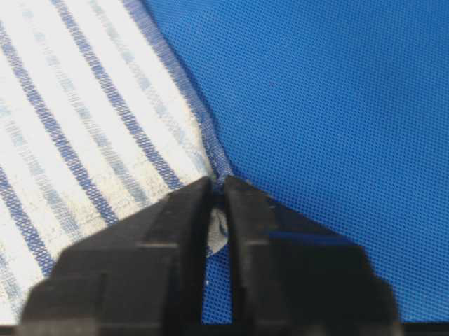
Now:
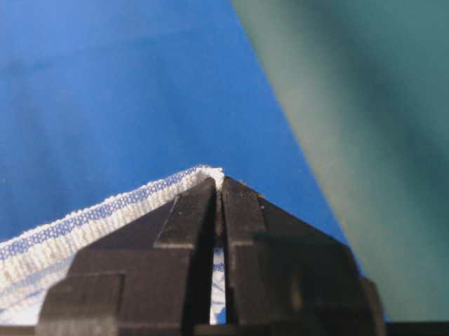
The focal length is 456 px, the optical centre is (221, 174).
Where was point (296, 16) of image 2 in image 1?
out of view
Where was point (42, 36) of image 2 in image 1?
out of view
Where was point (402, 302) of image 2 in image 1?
out of view
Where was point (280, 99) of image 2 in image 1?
out of view
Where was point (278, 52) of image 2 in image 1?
out of view
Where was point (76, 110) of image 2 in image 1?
out of view
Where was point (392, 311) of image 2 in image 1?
out of view
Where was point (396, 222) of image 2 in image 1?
out of view
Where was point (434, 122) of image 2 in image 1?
out of view
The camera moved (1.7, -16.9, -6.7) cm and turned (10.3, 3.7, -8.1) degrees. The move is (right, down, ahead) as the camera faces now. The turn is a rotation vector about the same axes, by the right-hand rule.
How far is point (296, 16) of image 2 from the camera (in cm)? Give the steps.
Match in image 1: out of view, so can't triangulate
Estimated depth ~ 42.4 cm
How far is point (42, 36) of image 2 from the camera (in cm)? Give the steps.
Match in image 1: out of view, so can't triangulate
Estimated depth ~ 38.2 cm
